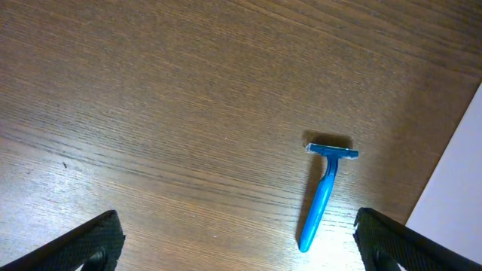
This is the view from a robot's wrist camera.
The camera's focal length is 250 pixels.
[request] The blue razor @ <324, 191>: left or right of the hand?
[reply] Pretty sure it's right.
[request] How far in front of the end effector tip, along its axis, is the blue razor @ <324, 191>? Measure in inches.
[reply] 3.8 in.
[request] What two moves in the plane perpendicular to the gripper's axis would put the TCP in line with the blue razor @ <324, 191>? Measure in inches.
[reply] You'd move 2.8 in to the right and 2.5 in down.
